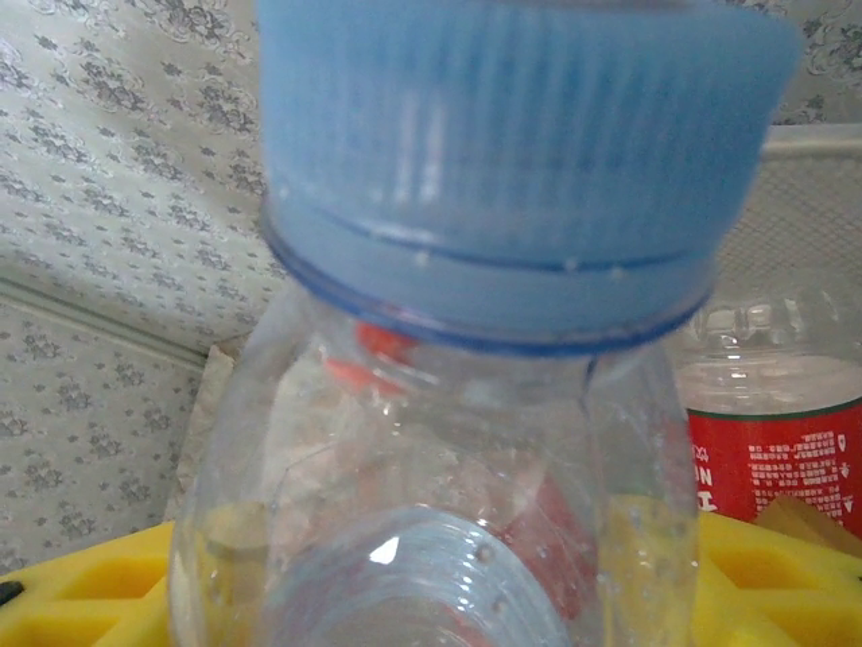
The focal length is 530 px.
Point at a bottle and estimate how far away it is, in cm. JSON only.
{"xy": [771, 353], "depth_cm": 15.8}
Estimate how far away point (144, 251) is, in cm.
64.5
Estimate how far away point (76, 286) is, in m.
0.755
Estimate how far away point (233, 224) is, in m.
0.571
